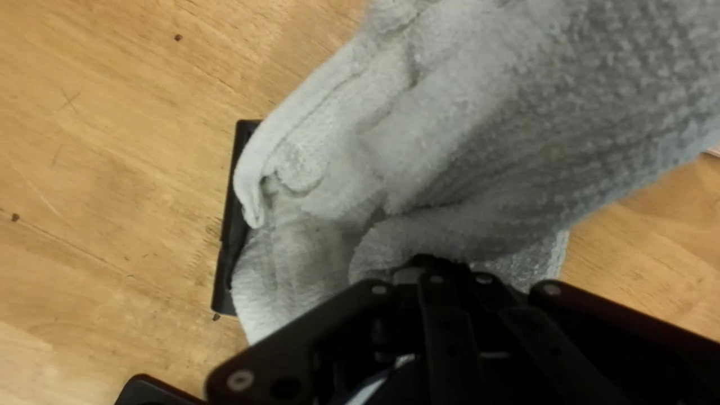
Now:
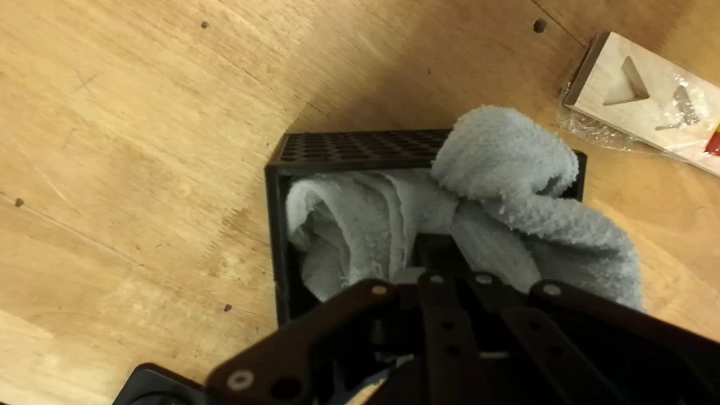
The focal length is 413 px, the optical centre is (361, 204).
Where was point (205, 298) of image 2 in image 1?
[193, 308]
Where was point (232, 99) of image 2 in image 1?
[208, 108]
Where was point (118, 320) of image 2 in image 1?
[111, 330]
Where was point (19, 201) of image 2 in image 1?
[15, 216]
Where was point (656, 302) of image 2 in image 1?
[678, 305]
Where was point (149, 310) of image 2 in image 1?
[140, 320]
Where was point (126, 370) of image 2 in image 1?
[121, 381]
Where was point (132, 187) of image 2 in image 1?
[118, 199]
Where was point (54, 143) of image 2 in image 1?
[44, 159]
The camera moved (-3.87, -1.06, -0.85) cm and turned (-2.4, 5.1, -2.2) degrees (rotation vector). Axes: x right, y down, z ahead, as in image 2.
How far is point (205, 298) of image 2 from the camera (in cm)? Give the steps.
Match in image 1: (193, 308)
Lens distortion: small
Corrected for the turn = (193, 308) rotated by (2.4, -5.1, 2.2) degrees = (147, 286)
Shift in x = 147 - 205 = -58 px
Pixels from centre = 147 - 361 = -214 px
Depth = (focal length * move right - pixels from centre * move ahead) / shift = (413 * (-3.87) - (-214) * (-0.85)) / (-58) = (-1598.31 - 181.9) / (-58) = -1780.21 / (-58) = 30.7 cm
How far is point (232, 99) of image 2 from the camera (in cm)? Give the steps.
Match in image 1: (208, 108)
Lens distortion: small
Corrected for the turn = (208, 108) rotated by (2.4, -5.1, 2.2) degrees = (167, 79)
Shift in x = 167 - 232 = -65 px
Pixels from centre = 167 - 361 = -194 px
Depth = (focal length * move right - pixels from centre * move ahead) / shift = (413 * (-3.87) - (-194) * (-0.85)) / (-65) = (-1598.31 - 164.9) / (-65) = -1763.21 / (-65) = 27.1 cm
